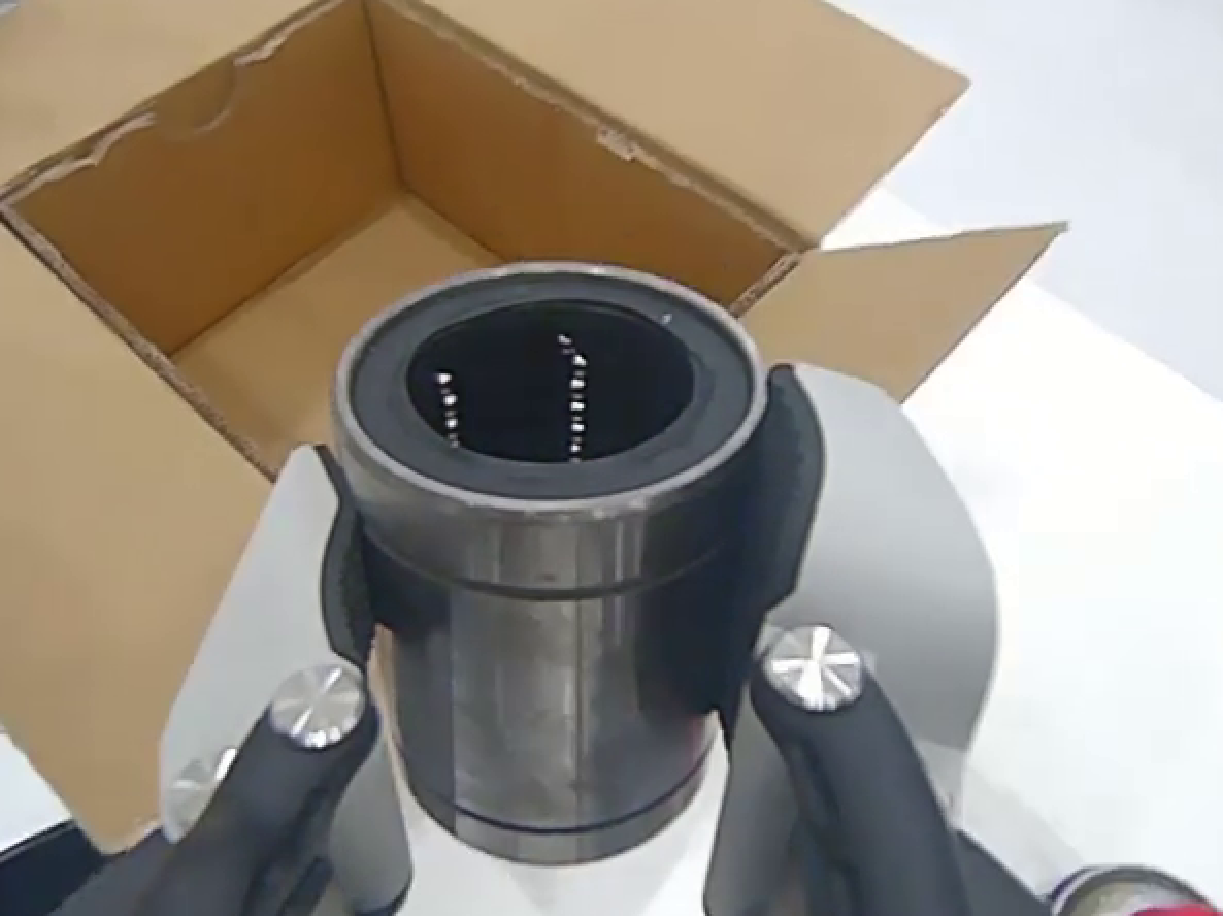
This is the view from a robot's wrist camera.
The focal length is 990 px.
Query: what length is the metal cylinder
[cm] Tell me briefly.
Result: 7.7 cm.
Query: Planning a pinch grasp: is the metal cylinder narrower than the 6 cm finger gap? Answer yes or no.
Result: Yes
